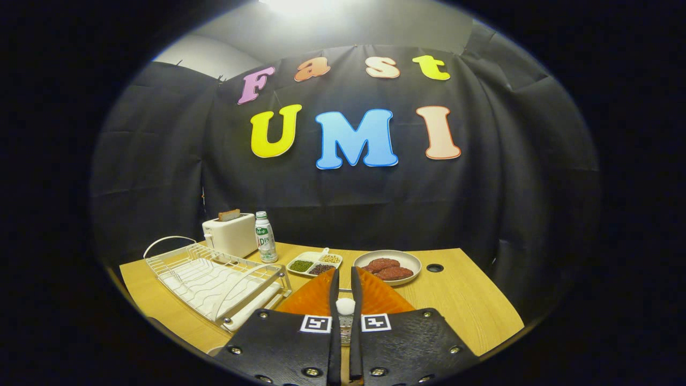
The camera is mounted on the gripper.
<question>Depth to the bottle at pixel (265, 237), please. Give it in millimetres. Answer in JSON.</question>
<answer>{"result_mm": 516}</answer>
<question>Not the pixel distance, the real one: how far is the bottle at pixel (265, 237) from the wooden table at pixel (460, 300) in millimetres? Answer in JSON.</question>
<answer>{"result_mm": 589}</answer>
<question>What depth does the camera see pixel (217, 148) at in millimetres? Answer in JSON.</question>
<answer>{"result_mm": 817}</answer>
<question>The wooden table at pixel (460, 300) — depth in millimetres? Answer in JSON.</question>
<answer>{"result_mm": 264}</answer>
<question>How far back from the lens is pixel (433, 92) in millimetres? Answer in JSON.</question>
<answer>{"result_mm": 632}</answer>
